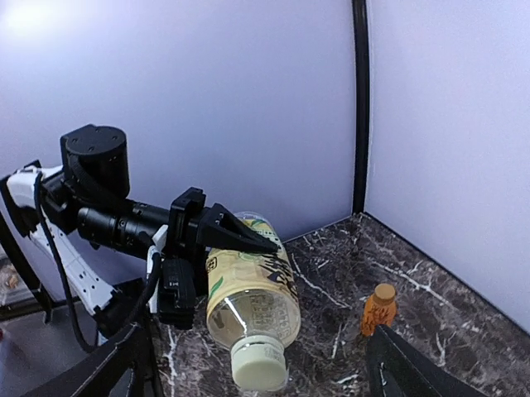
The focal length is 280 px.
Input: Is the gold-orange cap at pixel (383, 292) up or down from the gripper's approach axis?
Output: down
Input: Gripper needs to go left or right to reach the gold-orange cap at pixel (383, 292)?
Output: right
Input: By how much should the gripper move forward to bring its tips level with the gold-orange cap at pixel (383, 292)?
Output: around 27.7 centimeters
